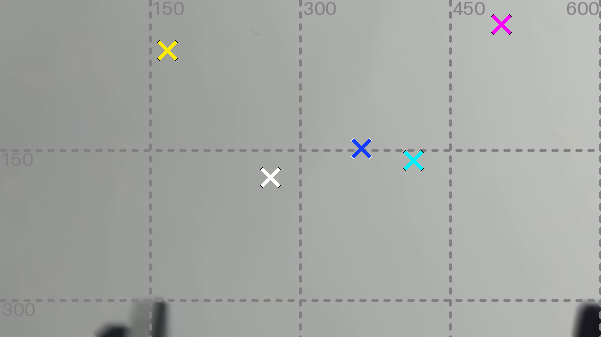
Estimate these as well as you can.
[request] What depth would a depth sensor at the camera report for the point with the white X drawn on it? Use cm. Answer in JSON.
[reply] {"result_cm": 41.5}
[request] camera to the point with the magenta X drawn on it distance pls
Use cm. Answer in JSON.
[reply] {"result_cm": 37.3}
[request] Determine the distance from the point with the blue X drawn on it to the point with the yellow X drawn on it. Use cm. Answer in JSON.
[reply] {"result_cm": 11.8}
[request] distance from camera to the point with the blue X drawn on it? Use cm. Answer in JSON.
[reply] {"result_cm": 40.1}
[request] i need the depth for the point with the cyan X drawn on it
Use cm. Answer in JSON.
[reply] {"result_cm": 39.7}
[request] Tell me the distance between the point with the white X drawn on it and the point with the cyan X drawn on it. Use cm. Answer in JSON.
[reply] {"result_cm": 7.8}
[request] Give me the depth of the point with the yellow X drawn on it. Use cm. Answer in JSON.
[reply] {"result_cm": 40.8}
